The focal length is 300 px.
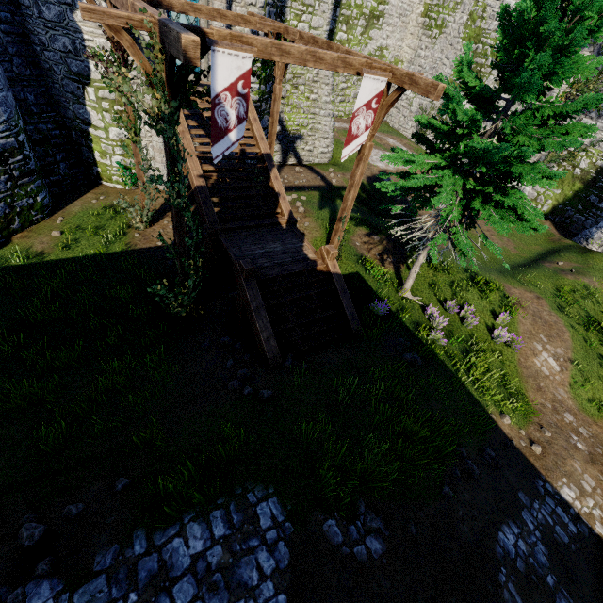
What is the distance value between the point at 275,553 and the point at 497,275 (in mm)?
15866

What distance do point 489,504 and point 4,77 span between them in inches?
773

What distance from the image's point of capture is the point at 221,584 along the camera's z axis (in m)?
3.97

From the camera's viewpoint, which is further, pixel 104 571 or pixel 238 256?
pixel 238 256

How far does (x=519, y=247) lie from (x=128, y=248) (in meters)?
23.3

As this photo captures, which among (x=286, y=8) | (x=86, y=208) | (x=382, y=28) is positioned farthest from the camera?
(x=382, y=28)

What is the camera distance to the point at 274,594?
400cm

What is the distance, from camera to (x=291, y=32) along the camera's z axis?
10984mm

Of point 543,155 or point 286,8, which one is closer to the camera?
point 286,8

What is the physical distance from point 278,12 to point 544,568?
74.2ft

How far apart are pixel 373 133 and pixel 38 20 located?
541 inches

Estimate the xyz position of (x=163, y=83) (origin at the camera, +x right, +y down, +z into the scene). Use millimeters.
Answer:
(-2588, -4089, 5652)

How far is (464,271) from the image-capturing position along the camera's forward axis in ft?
47.9

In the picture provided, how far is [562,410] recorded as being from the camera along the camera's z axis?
1073 cm

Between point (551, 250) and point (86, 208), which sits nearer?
point (86, 208)

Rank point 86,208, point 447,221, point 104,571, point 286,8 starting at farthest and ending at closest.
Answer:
point 286,8
point 86,208
point 447,221
point 104,571

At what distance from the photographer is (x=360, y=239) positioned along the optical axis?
1488 centimetres

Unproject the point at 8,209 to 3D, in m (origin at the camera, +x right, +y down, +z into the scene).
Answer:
(-10.92, -3.42, 11.22)

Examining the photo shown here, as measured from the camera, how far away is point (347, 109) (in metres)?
30.5

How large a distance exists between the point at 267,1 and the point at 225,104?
39.1ft

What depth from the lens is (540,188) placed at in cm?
2391

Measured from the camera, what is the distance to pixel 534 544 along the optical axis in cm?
648

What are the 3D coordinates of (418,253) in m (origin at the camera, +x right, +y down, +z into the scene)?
(4.67, -1.89, 12.01)
